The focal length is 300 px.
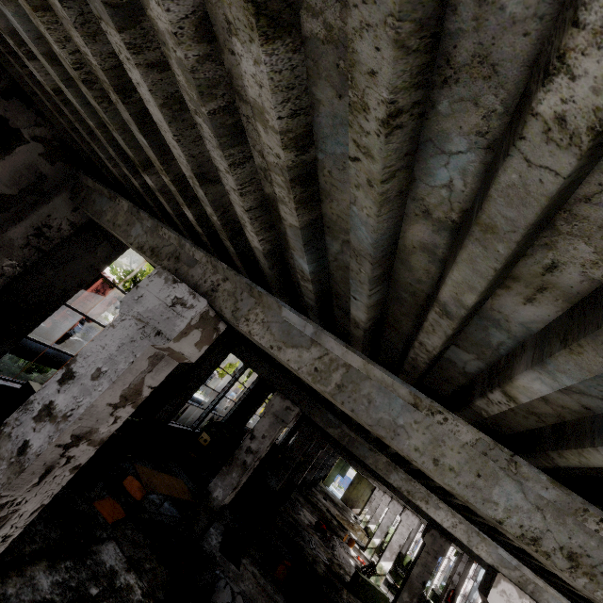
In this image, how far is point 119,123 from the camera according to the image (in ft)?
8.68

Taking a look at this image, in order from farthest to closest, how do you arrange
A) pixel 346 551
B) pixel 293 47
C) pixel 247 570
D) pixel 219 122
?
pixel 346 551, pixel 247 570, pixel 219 122, pixel 293 47

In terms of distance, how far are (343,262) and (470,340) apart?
0.98 m

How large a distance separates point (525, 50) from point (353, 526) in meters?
30.7

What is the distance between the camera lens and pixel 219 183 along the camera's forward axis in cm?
247

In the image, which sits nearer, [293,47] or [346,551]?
[293,47]

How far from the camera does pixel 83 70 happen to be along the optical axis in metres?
2.29

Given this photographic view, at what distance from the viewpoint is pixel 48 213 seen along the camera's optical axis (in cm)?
424

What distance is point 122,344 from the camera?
2.86 meters

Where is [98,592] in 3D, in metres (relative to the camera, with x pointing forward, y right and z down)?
(4.44, -2.99, 4.28)

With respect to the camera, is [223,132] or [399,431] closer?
[223,132]

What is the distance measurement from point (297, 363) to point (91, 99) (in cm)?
277

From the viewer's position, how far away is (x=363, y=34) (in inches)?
32.8

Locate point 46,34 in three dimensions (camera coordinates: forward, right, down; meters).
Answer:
(2.10, -1.78, -1.86)

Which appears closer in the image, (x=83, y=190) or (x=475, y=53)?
(x=475, y=53)

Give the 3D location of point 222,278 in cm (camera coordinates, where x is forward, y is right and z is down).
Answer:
(309, -81, -24)

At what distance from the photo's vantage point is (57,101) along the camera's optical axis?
3.13 metres

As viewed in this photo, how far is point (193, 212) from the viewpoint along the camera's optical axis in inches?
122

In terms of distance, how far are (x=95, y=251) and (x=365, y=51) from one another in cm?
577

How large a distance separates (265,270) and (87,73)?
205 centimetres

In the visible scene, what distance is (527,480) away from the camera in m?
1.93

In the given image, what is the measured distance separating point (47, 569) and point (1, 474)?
3.12m

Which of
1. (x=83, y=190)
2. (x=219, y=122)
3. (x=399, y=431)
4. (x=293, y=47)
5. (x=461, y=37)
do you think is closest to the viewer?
(x=461, y=37)
